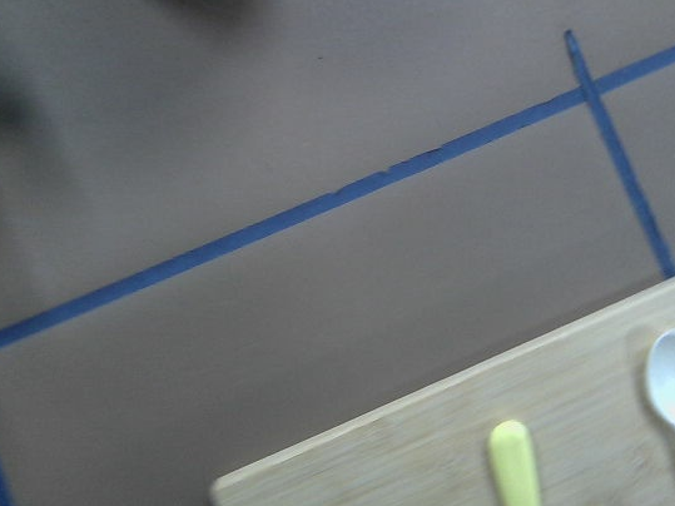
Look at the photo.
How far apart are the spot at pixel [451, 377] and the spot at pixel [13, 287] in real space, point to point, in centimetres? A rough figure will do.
26
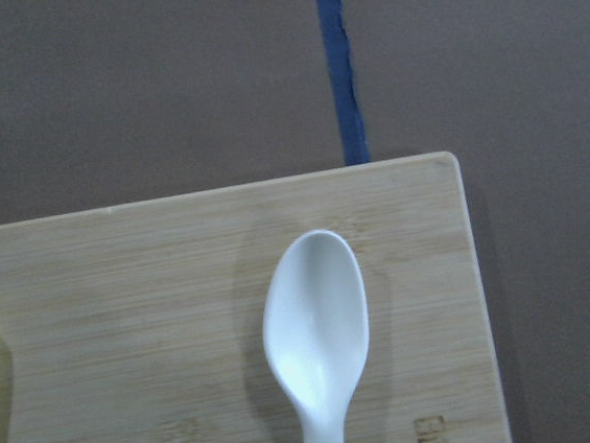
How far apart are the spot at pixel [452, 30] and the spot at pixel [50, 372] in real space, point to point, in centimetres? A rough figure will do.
19
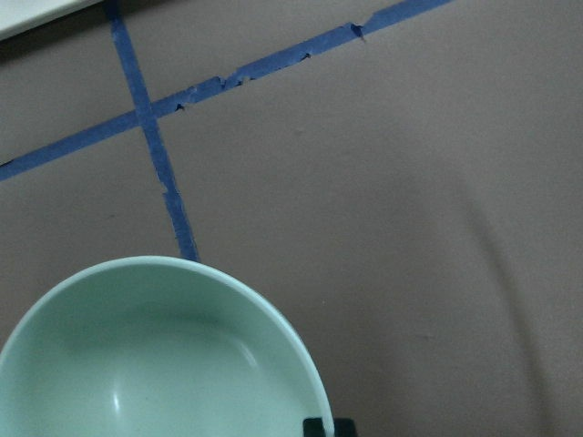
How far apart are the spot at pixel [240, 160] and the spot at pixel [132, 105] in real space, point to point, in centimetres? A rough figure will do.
7
